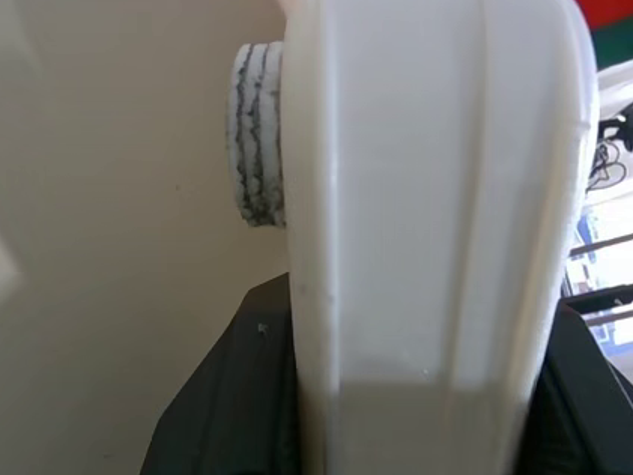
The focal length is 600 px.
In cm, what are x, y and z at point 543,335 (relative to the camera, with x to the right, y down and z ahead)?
(2.3, 1.0, 5.9)

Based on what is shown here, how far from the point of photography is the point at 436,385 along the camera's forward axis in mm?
61

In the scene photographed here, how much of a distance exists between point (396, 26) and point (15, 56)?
6.3 cm

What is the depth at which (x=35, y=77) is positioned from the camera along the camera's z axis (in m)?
0.093

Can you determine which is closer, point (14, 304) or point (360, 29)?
point (360, 29)

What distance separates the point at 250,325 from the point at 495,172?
3.5cm

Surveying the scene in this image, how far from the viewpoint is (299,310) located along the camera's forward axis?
0.061 meters

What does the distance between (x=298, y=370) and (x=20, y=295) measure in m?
0.041

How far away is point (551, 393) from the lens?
60 millimetres

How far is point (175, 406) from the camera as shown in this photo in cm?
6.3

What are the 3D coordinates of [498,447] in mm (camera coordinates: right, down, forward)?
(20, 23, 64)

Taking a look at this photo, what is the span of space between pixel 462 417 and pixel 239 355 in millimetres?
26

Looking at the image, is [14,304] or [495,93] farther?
[14,304]

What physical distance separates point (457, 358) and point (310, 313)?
1.6cm

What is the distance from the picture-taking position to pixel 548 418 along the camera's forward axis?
6.0 cm

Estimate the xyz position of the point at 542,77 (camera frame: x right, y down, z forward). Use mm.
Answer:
(22, -15, 56)

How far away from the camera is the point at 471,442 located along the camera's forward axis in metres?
0.064

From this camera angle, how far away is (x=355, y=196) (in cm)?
5.8

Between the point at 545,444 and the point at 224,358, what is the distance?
0.036 metres

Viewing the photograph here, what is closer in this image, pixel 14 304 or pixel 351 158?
pixel 351 158

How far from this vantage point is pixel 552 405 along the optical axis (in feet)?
0.193
